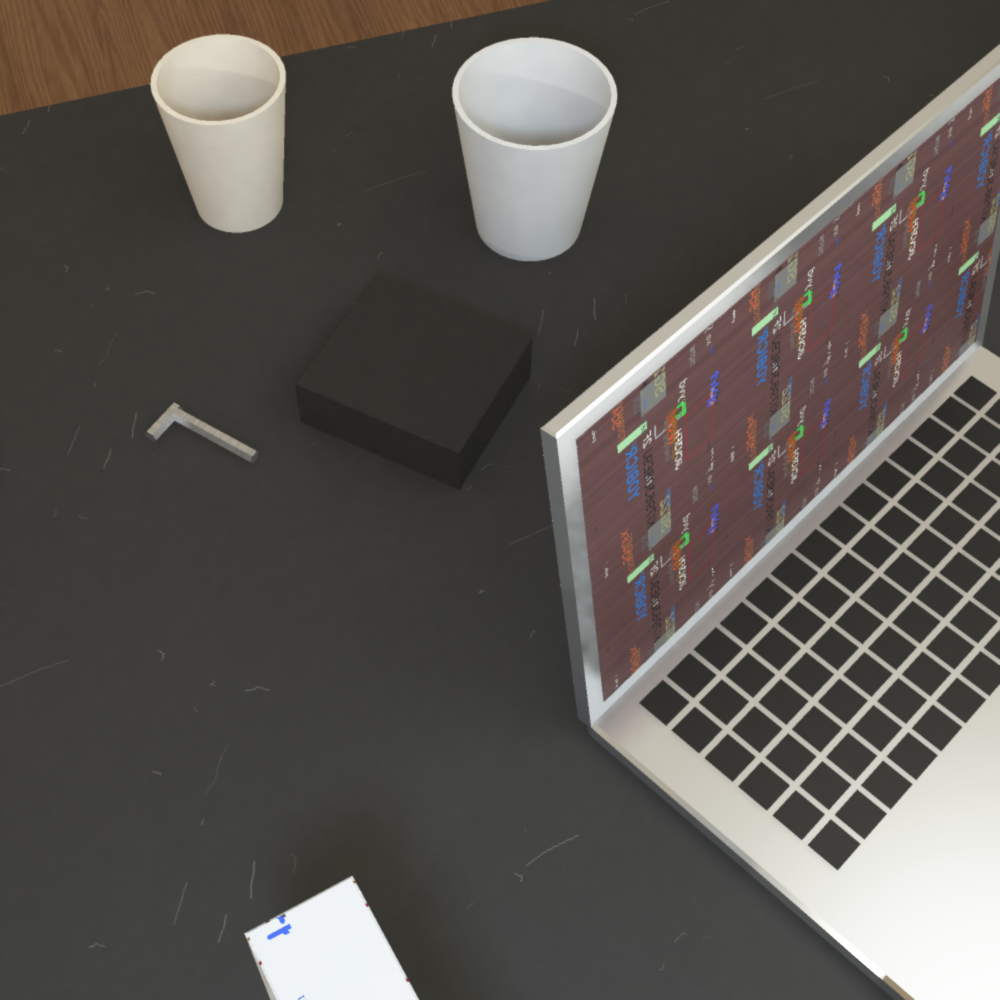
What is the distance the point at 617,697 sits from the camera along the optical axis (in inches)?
26.59

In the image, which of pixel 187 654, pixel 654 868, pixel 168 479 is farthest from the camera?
pixel 168 479

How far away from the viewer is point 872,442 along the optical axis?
29.53 inches

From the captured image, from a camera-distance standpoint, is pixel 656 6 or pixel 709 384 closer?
pixel 709 384

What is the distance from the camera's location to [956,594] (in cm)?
70.9

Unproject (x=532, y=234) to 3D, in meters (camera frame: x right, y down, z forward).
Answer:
(0.018, -0.144, 0.816)

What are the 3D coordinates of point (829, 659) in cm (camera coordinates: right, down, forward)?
(15.1, 7.3, 68.8)

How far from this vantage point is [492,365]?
75.4cm

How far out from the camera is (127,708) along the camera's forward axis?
2.240 feet

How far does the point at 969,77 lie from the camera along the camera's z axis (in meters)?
0.636

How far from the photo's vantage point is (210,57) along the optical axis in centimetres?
81.1

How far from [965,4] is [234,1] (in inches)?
55.93

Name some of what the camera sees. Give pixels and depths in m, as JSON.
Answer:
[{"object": "cup", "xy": [532, 110], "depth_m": 0.830}]

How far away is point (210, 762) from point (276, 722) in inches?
1.34

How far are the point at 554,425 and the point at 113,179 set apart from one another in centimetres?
44.4

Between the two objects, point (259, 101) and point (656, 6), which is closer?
point (259, 101)

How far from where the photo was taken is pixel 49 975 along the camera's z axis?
2.020 feet

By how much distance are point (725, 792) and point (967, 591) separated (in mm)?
159
